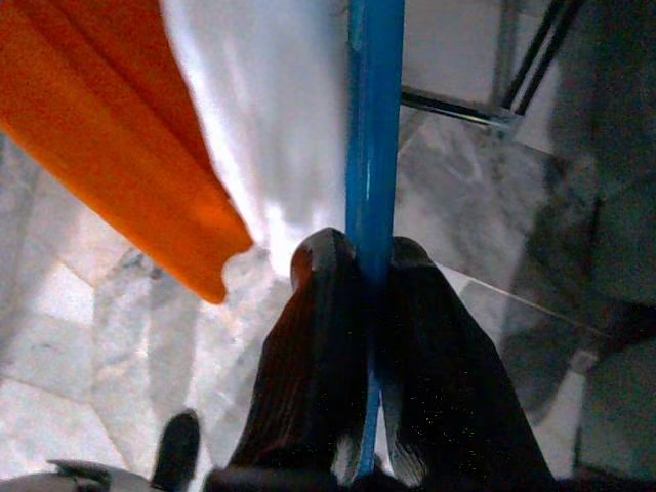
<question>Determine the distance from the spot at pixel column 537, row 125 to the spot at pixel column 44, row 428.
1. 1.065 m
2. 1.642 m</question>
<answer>1. 1.065 m</answer>
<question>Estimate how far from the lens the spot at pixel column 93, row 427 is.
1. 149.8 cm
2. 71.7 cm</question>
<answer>2. 71.7 cm</answer>
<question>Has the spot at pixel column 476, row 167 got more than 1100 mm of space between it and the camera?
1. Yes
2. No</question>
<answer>2. No</answer>
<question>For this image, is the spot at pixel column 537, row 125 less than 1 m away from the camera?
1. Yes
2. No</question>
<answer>1. Yes</answer>
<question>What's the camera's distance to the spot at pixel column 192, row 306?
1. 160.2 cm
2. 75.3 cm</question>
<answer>2. 75.3 cm</answer>
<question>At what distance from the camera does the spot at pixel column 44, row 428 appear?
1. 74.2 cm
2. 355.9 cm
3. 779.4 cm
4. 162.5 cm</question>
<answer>1. 74.2 cm</answer>
